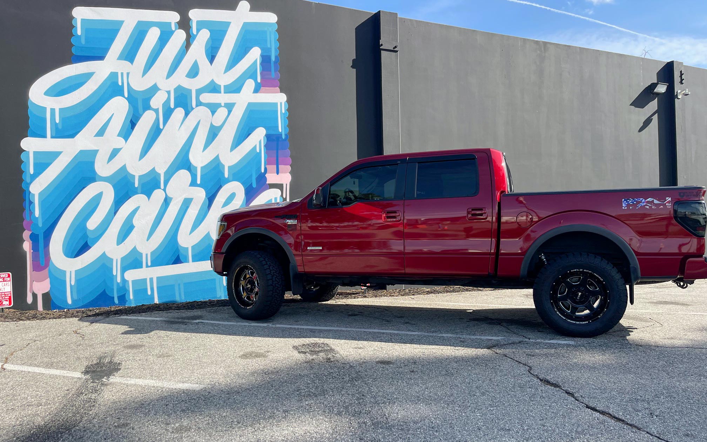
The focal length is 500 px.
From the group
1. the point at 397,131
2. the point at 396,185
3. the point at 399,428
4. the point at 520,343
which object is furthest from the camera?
the point at 397,131

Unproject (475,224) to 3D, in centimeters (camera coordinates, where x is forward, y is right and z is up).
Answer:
(552, 136, -4)

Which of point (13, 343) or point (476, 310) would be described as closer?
point (13, 343)

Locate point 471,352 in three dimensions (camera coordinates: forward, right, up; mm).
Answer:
(4738, 1132, -1256)

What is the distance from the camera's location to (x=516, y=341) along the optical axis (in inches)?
203

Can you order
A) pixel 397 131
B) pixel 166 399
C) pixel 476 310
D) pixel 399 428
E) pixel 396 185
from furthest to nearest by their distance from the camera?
pixel 397 131 → pixel 476 310 → pixel 396 185 → pixel 166 399 → pixel 399 428

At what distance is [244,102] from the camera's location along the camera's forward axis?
8961mm

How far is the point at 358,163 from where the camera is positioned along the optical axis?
6.29 m

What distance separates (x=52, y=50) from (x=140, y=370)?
6322 millimetres

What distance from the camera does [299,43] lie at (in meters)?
9.30

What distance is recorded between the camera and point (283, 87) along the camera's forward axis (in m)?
9.18

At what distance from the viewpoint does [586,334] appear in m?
5.12

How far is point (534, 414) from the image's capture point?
10.4ft

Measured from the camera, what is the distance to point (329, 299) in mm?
8125

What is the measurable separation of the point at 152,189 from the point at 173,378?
5160mm

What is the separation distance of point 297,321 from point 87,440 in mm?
3587

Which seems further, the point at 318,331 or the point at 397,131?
the point at 397,131

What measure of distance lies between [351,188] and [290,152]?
325 cm

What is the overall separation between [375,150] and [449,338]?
5257 mm

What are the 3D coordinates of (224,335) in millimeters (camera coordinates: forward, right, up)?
(5758, -1494, -1327)

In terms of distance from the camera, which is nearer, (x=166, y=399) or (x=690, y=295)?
(x=166, y=399)

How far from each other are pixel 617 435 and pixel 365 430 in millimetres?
1462

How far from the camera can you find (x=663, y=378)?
3.87 m
